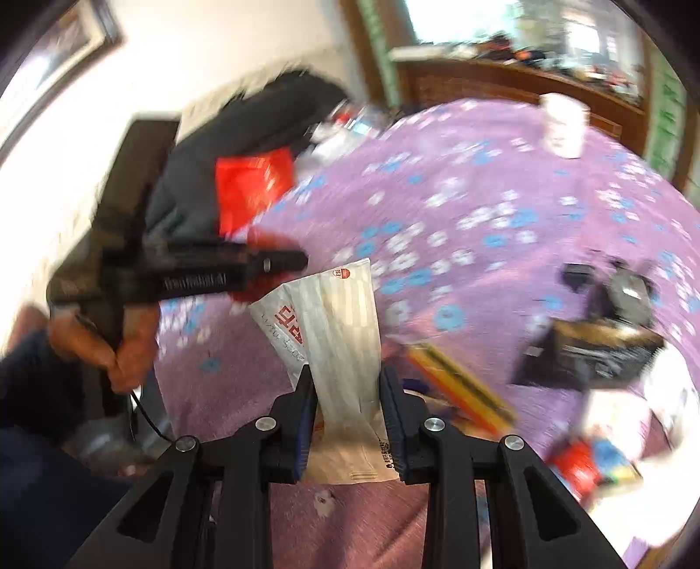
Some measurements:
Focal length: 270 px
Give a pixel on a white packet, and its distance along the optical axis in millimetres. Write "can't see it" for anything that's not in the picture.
(x=337, y=346), 111 mm
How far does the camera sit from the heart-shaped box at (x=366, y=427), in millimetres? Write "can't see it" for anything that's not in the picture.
can't see it
